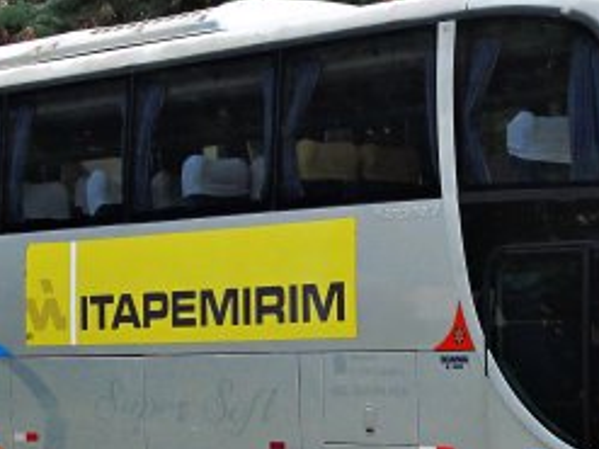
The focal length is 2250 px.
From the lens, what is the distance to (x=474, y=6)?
13.5 meters

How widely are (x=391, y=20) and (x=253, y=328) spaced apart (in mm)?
2324

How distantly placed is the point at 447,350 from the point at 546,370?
30.7 inches

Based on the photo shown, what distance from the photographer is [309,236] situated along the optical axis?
47.2 feet

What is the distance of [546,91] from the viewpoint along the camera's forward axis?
42.7ft

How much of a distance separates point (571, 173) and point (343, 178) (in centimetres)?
188

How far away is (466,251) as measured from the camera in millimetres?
13354

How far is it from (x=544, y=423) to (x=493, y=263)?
1.00 metres

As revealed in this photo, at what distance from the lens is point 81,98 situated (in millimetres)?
16582

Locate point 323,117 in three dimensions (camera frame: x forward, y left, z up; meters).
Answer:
(14.38, -0.15, 0.68)

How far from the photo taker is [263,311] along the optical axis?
48.8ft

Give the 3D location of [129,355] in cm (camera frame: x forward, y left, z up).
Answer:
(1605, 121, -93)

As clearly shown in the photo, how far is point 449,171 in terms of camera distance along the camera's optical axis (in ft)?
44.1

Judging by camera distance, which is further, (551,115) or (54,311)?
(54,311)

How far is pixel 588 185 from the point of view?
1271 centimetres

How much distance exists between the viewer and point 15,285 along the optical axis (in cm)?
1702

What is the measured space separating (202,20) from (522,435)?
430 centimetres

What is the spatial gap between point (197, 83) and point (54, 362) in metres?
2.61

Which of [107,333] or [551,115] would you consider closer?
[551,115]

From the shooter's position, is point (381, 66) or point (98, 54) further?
point (98, 54)

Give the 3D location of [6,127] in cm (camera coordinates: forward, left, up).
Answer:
(1731, 224, 74)
